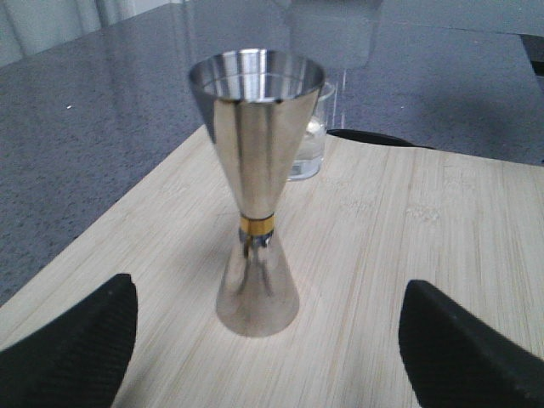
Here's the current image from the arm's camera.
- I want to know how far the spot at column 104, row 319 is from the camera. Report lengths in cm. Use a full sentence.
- From the lens, the spot at column 104, row 319 is about 9.0 cm away.
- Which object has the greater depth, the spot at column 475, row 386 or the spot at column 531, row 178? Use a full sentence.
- Out of the spot at column 475, row 386 and the spot at column 531, row 178, the one further from the camera is the spot at column 531, row 178.
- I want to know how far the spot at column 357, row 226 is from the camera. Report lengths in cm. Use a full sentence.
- From the lens, the spot at column 357, row 226 is about 25.5 cm away.
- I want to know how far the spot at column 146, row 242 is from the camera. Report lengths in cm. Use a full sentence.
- Along the camera's viewing axis, the spot at column 146, row 242 is 24.3 cm out.
